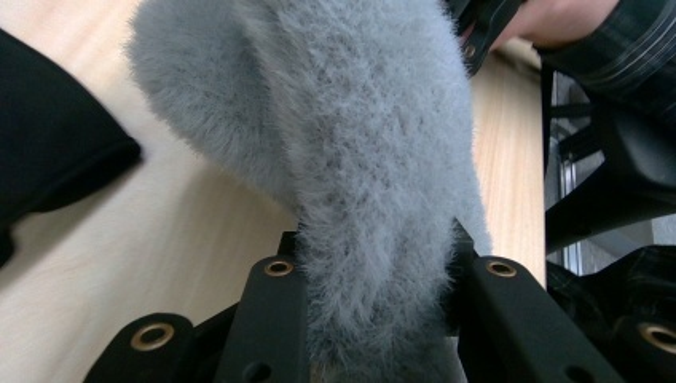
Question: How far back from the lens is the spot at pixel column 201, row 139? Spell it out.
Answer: nine centimetres

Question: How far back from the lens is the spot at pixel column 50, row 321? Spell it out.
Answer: twelve centimetres

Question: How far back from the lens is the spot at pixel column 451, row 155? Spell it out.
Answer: eight centimetres

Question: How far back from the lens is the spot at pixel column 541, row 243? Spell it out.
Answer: twenty-four centimetres

